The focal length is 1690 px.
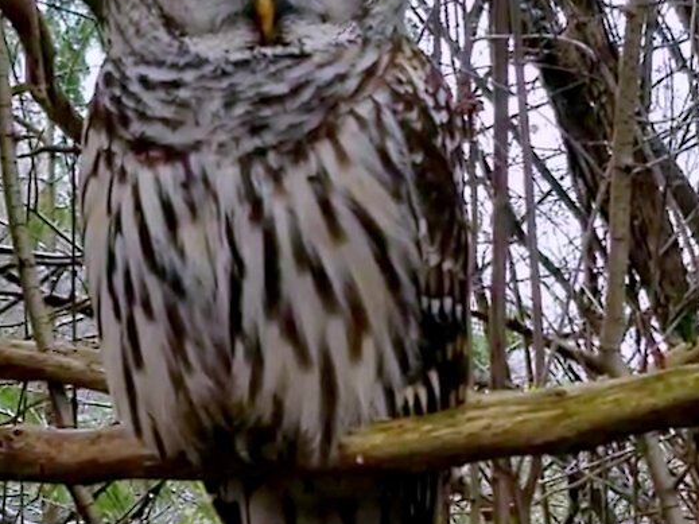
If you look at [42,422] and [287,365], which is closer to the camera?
[287,365]

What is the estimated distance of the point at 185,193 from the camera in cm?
222

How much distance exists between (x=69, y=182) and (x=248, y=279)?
84.6 inches

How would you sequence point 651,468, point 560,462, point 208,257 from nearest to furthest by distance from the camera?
point 208,257
point 651,468
point 560,462

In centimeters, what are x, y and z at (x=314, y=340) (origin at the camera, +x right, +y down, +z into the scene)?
(-5, 10, 222)

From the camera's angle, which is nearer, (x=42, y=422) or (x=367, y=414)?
(x=367, y=414)

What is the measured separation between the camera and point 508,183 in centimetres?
341

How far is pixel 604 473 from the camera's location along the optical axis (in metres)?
3.52

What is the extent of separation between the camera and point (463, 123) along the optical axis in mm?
2616

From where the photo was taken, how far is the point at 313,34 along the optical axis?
234 centimetres

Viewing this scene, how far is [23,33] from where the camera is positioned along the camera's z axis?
3.07 metres

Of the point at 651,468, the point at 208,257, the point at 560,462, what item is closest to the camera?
the point at 208,257

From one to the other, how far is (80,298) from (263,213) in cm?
199

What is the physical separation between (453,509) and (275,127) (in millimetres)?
1727

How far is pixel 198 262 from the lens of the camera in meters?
2.21

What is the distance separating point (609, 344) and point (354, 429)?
2.79 ft

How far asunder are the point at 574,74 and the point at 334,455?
1.66 m

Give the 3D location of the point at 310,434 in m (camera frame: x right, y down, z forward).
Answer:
(-0.05, 0.23, 2.25)

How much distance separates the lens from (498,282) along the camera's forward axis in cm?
295

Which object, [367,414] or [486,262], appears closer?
[367,414]

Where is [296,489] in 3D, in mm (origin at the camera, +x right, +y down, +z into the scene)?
(-77, 332, 2458)

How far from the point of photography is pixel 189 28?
239 centimetres

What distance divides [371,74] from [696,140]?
1.27 metres
